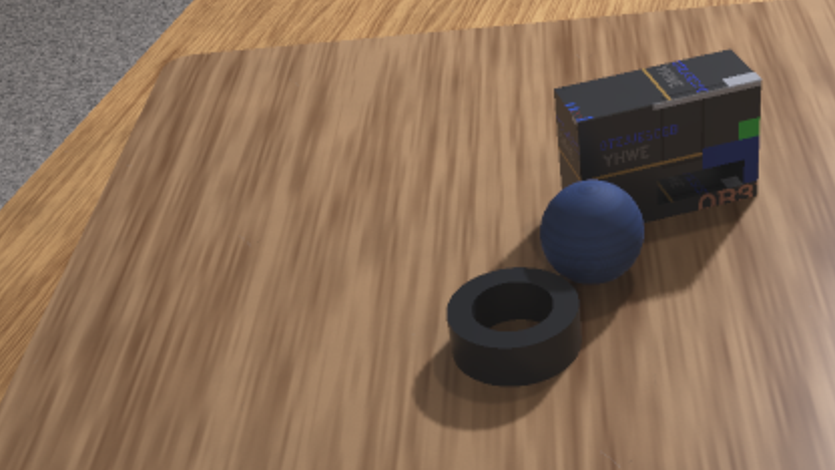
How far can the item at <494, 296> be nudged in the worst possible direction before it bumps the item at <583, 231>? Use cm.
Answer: 0.7
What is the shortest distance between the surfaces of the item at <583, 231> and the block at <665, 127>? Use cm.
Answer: 0.7
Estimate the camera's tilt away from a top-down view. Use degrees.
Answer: 57
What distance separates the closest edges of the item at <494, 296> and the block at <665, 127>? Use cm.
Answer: 5.2
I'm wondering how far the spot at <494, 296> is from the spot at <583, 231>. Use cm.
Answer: 4.3
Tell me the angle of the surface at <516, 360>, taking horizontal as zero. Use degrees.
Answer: 90
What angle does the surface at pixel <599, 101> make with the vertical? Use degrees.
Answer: 90
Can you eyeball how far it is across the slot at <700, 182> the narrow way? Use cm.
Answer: 1.3
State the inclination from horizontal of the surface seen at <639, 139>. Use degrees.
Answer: 90
